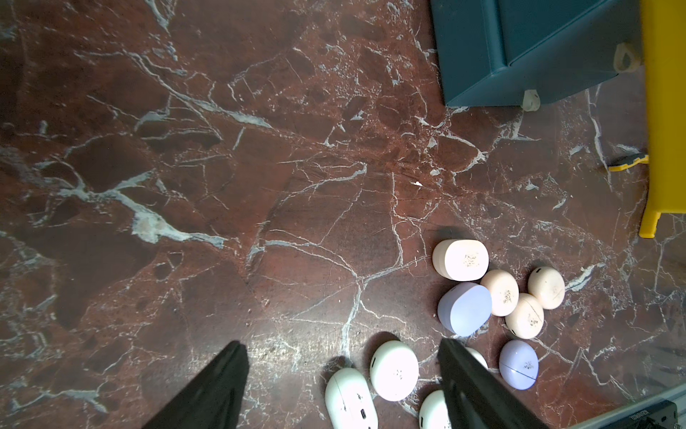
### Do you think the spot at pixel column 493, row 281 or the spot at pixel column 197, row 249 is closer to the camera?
spot at pixel column 197, row 249

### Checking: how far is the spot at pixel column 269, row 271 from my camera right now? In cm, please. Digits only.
21.4

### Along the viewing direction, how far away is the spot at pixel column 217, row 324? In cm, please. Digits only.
19.9

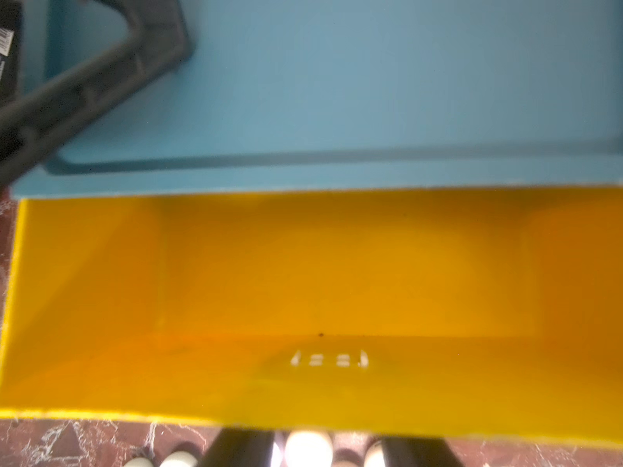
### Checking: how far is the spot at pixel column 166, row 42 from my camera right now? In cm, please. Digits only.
7.4

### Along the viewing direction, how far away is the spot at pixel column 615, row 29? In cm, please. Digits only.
5.8

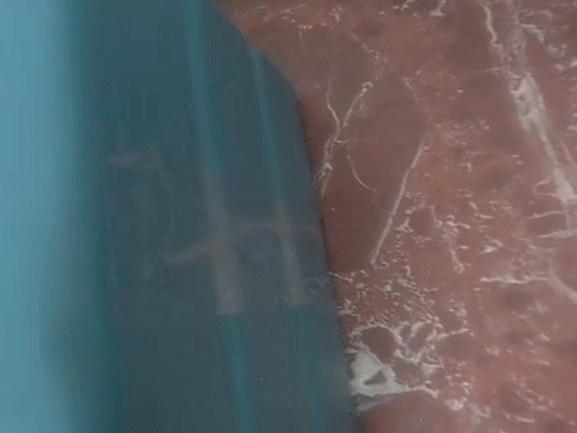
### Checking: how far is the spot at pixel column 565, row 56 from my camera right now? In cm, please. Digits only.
31.0

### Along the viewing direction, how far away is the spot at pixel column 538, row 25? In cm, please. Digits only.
31.5

